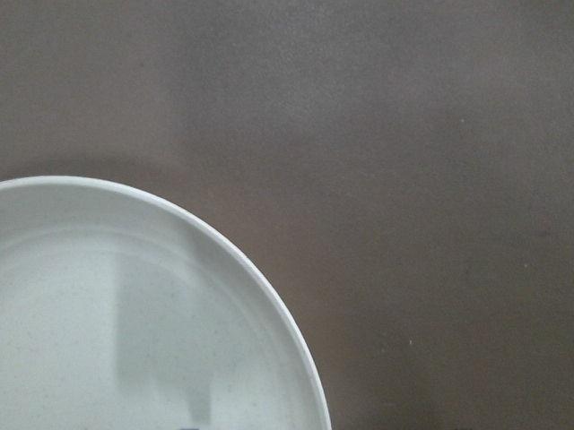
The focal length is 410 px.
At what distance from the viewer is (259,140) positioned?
0.561ft

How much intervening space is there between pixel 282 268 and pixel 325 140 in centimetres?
5.5

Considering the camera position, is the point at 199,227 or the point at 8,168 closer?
the point at 199,227

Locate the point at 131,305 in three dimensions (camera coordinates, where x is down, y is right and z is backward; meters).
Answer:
(0.038, -0.065, -0.171)

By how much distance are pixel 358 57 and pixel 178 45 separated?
0.247 ft

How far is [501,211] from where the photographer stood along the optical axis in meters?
0.163

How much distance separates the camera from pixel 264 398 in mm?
161

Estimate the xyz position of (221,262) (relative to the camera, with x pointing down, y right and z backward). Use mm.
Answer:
(19, -25, -157)

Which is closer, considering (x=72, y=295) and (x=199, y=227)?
(x=199, y=227)

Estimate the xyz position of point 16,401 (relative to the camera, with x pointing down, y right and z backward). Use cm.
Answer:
(7.9, -11.3, -17.2)

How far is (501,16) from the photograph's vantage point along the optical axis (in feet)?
0.541

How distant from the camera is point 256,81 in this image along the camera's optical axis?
0.563 ft

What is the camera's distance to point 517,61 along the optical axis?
164 millimetres

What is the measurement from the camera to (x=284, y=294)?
0.169 metres

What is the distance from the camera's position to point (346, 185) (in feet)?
0.551

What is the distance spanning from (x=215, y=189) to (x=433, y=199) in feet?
0.290

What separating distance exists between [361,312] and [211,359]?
0.064m

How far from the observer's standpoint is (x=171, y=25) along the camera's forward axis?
0.574 ft

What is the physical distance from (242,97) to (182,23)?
0.041m

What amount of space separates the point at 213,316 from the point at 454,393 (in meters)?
0.100
